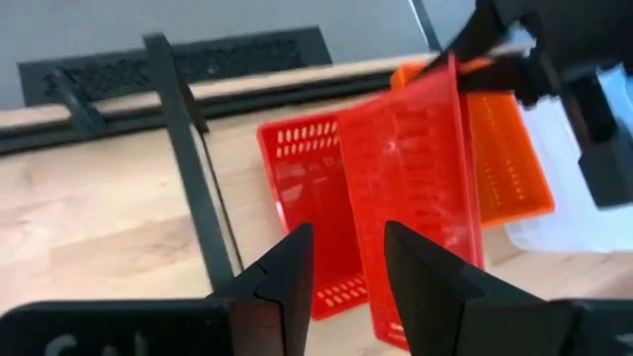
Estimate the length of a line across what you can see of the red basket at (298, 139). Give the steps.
Real span ≈ 15.6 cm
Edges: (296, 119), (330, 315)
Apparent span = √((330 − 296)² + (315 − 119)²) = 199 px
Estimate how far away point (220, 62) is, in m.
0.674
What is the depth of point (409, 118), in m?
0.181
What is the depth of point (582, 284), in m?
0.405
